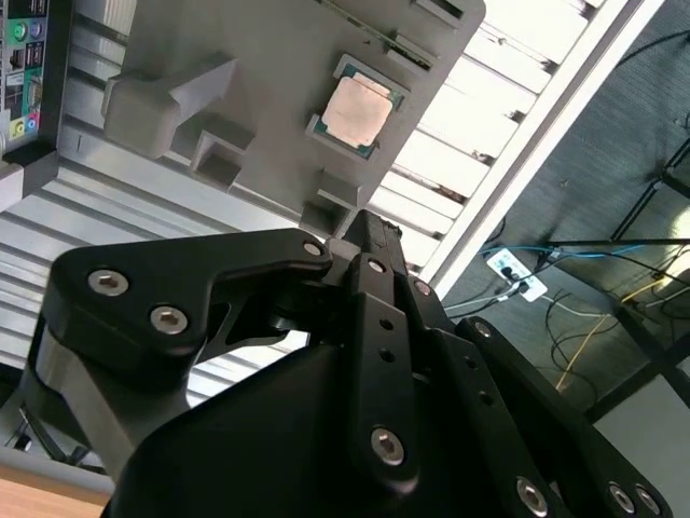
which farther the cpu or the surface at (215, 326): cpu
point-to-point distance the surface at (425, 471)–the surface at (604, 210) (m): 1.418
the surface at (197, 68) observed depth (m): 0.263
